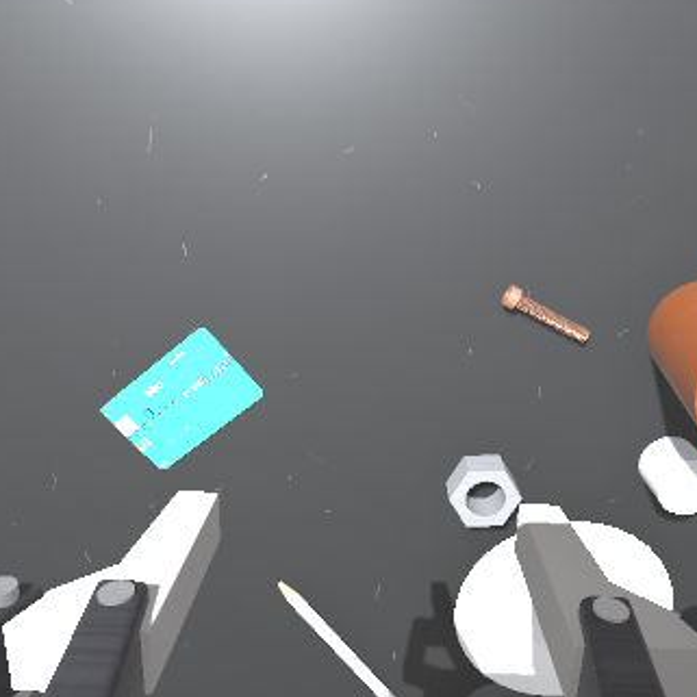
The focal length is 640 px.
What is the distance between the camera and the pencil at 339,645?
roughly 17.4 in

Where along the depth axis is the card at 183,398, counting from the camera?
roughly 15.6 in

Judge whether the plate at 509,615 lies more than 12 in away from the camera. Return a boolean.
true

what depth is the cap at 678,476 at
roughly 14.3 in

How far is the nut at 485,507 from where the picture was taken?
roughly 15.7 in

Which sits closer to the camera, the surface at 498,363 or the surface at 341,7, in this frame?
the surface at 341,7

